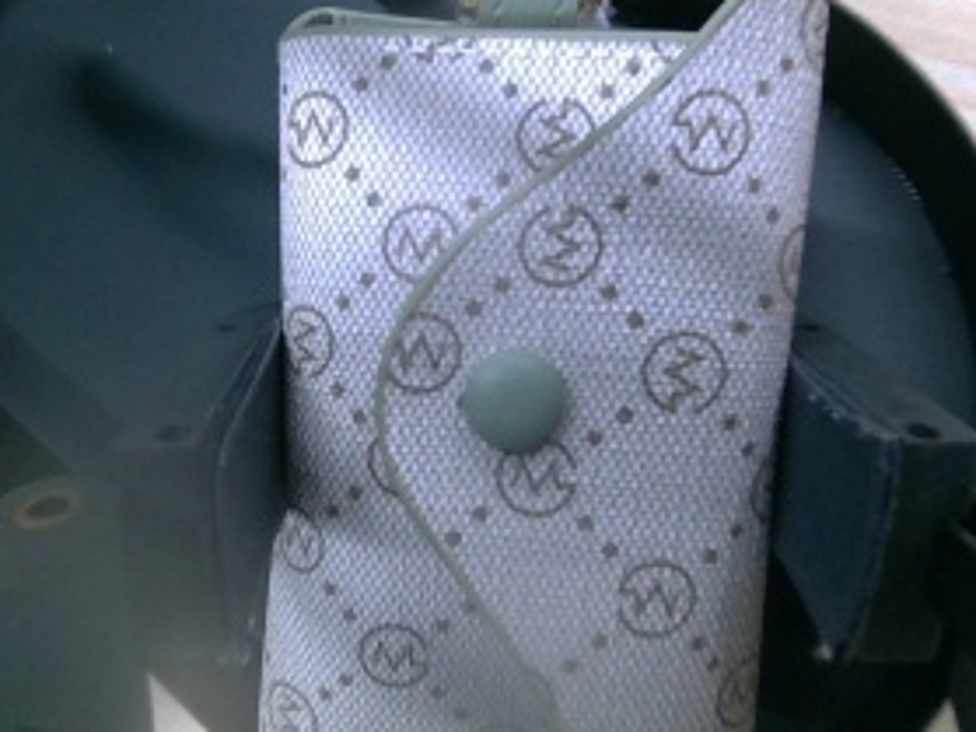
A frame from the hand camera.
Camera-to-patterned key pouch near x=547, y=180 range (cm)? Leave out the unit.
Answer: 7.6
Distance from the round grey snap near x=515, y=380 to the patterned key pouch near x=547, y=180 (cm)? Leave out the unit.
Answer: 2.0
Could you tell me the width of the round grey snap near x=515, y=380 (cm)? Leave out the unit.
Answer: 1.0
